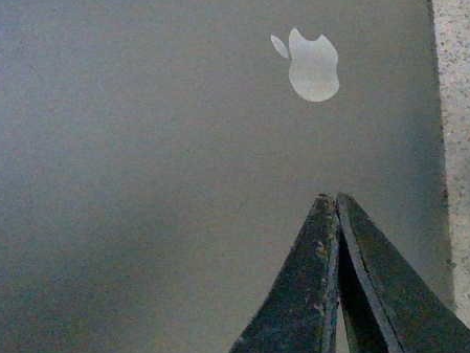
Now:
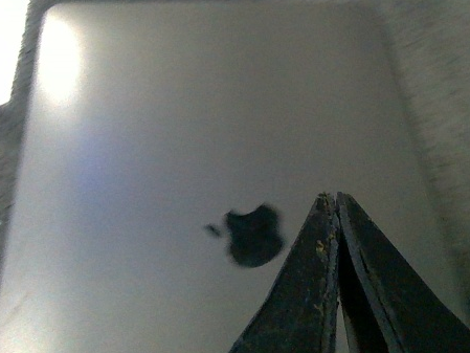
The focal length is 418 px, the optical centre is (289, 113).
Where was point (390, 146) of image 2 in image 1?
[402, 37]
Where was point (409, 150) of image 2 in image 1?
[421, 43]
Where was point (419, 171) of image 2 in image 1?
[427, 63]
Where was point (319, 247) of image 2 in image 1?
on the gripper
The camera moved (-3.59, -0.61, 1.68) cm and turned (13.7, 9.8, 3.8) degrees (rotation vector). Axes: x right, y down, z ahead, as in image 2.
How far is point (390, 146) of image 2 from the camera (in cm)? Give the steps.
Same point in image 1: (402, 37)
Lens distortion: small
With the camera's turn undone = (402, 37) rotated by (-13.7, -9.8, -3.8) degrees = (325, 134)
Shift in x = 325 - 390 = -65 px
Pixels from centre = 325 - 289 = 36 px
Depth = (focal length × move right - pixels from centre × move ahead) / shift = (418 × (-3.59) - 36 × 1.68) / (-65) = (-1500.62 - 60.48) / (-65) = -1561.1 / (-65) = 24.0 cm
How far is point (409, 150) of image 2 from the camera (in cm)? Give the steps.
Same point in image 1: (421, 43)
Lens distortion: small
With the camera's turn undone = (421, 43) rotated by (-13.7, -9.8, -3.8) degrees = (343, 139)
Shift in x = 343 - 409 = -66 px
Pixels from centre = 343 - 289 = 54 px
Depth = (focal length × move right - pixels from centre × move ahead) / shift = (418 × (-3.59) - 54 × 1.68) / (-66) = (-1500.62 - 90.72) / (-66) = -1591.34 / (-66) = 24.1 cm
